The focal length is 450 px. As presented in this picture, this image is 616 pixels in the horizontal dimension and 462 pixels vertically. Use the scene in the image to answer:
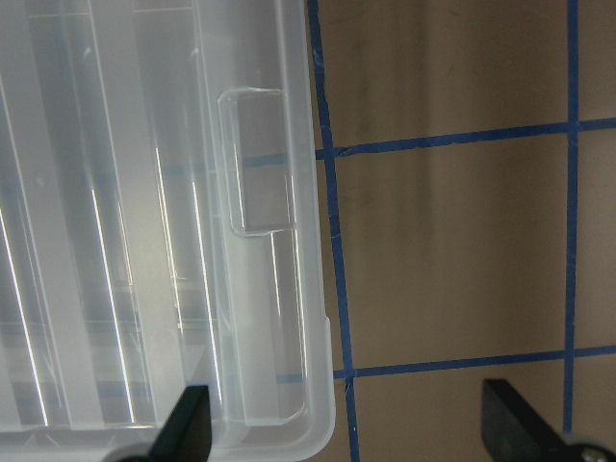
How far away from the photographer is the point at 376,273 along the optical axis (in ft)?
1.52

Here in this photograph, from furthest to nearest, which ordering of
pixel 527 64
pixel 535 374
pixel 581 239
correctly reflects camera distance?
pixel 535 374, pixel 581 239, pixel 527 64

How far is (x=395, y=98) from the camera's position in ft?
1.40

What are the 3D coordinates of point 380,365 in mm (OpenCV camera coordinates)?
(77, 144, 483)

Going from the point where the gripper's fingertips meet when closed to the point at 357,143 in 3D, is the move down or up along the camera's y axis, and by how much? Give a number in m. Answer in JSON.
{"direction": "up", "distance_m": 0.144}

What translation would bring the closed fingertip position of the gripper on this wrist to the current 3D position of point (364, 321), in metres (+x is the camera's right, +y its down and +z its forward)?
(0.046, 0.037, 0.313)

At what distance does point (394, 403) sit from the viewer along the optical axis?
1.614 feet

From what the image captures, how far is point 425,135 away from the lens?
1.422ft

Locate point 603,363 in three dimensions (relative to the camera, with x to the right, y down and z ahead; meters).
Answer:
(0.315, 0.141, 0.477)

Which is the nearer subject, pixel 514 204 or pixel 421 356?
pixel 514 204

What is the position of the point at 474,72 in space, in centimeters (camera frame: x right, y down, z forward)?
(15.5, -15.1, 42.1)

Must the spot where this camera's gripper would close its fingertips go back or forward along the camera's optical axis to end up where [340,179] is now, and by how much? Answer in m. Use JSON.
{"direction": "forward", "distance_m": 0.283}

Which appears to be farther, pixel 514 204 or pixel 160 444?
pixel 514 204

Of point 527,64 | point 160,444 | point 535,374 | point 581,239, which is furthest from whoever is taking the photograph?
point 535,374

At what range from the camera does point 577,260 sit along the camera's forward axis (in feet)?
1.49

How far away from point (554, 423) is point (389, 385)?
190 mm

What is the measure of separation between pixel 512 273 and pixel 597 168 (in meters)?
0.13

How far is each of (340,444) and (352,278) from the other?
0.641 ft

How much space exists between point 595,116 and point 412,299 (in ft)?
0.82

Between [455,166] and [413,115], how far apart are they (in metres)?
0.07

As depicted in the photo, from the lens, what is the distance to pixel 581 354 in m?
0.48

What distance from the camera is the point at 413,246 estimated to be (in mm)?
456

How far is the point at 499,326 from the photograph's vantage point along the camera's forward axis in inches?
18.57

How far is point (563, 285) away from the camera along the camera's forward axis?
46.1cm

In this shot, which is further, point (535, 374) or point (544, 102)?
point (535, 374)

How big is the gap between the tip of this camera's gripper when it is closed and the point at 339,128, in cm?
31.6
